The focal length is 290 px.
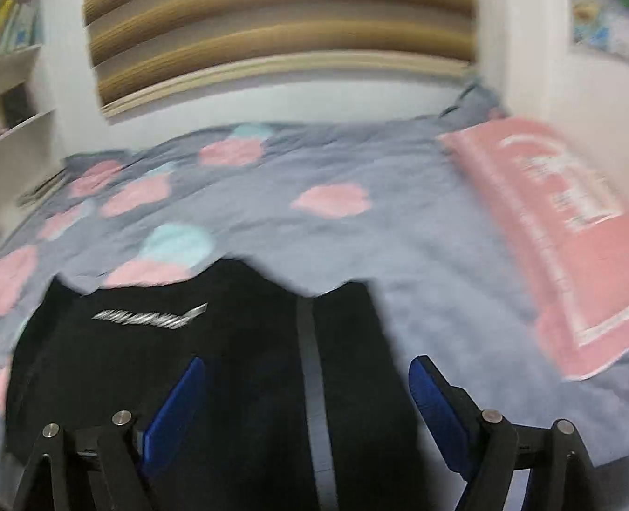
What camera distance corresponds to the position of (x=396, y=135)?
776 millimetres

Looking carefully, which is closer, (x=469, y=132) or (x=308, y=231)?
(x=308, y=231)

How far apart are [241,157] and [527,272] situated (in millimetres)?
737

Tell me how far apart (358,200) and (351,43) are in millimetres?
565

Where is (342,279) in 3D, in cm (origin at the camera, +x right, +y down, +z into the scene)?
(3.7, 3.1, 38.0)

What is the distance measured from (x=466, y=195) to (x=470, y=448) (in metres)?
0.604

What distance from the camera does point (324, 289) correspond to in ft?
1.206

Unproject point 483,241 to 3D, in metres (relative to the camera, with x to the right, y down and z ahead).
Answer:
(0.292, -0.031, 0.436)

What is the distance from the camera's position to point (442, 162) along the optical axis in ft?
2.197

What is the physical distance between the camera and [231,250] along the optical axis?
1.451ft

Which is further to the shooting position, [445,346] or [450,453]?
[445,346]

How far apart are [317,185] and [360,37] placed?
54.1cm

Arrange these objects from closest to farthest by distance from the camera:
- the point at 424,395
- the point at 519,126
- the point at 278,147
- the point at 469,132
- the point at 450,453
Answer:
the point at 450,453 < the point at 424,395 < the point at 519,126 < the point at 469,132 < the point at 278,147

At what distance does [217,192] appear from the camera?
0.618m

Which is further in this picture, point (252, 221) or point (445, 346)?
point (252, 221)

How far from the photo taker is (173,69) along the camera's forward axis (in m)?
0.706

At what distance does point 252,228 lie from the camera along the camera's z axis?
0.489 meters

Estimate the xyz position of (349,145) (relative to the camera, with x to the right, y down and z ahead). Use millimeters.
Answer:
(96, -306, 753)

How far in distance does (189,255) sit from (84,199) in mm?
641

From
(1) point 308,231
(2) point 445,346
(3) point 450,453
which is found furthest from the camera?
(1) point 308,231

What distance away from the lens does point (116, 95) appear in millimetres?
719

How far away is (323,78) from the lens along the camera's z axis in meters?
0.798

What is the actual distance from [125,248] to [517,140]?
0.892 meters
